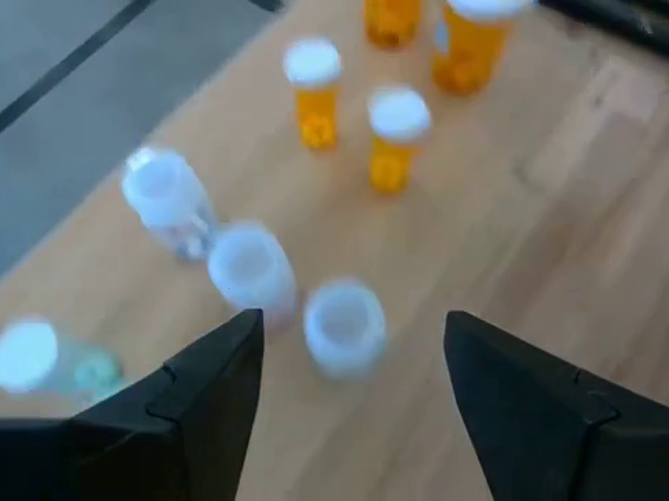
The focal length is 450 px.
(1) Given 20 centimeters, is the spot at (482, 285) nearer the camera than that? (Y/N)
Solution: N
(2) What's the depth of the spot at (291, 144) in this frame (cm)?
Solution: 28 centimeters
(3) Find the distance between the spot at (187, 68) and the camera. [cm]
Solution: 153 centimeters
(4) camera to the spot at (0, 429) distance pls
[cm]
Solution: 3 centimeters
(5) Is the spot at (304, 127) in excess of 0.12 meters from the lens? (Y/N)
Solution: Y
